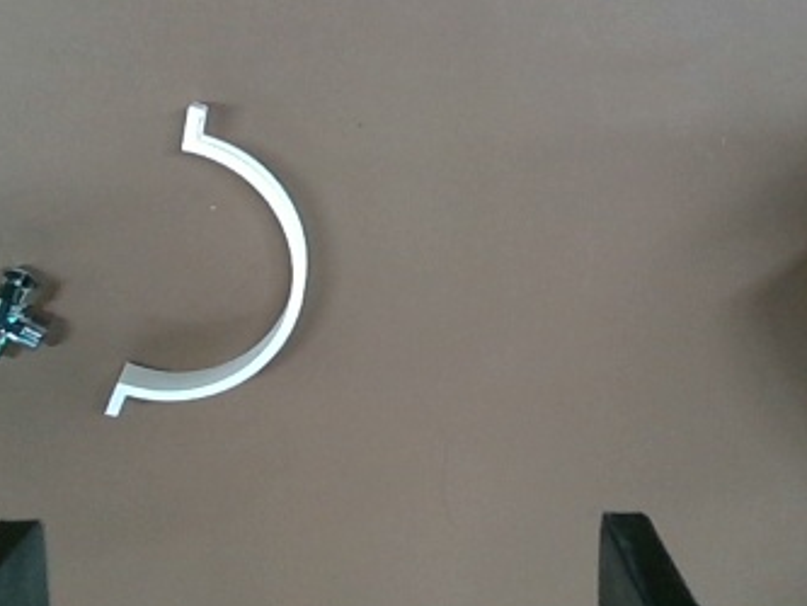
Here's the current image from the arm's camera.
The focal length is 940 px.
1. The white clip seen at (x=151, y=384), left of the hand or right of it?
Left.
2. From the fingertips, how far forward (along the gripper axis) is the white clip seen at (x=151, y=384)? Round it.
~16 in.
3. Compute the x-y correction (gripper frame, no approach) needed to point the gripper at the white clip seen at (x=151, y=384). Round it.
Left by 5 in, down by 4 in.
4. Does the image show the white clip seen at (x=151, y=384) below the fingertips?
No.
